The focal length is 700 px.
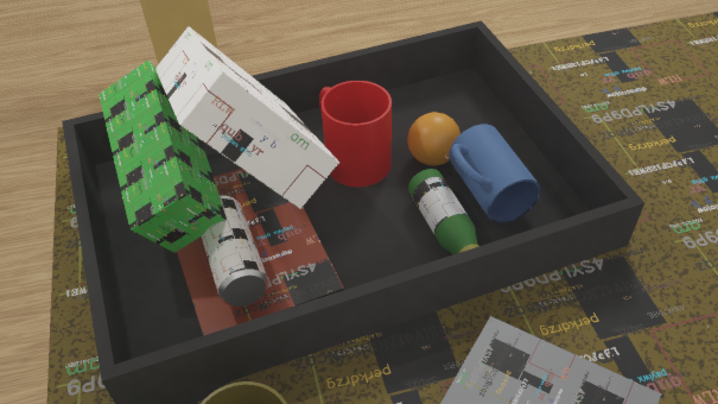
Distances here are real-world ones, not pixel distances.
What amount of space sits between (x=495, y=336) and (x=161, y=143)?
1.344 ft

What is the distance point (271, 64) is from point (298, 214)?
1786mm

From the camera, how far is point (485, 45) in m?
1.02

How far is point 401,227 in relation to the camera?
0.87 meters

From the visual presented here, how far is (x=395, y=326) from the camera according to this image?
2.529 ft

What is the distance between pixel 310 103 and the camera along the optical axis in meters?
1.02

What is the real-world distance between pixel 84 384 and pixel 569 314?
1.726ft

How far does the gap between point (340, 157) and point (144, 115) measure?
9.39 inches

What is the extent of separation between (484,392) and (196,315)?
1.077 ft

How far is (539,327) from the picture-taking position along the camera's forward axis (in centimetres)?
76.4

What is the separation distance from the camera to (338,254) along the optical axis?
839mm

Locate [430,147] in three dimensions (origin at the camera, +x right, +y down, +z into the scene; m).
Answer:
(0.091, -0.069, 0.894)

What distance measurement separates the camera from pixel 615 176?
0.81 m

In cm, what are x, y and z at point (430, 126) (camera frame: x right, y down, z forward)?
(9.1, -9.6, 89.3)

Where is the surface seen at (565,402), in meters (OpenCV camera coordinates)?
(0.200, 0.194, 0.670)

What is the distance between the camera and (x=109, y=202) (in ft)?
2.98

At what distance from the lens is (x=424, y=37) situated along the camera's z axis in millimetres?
1019
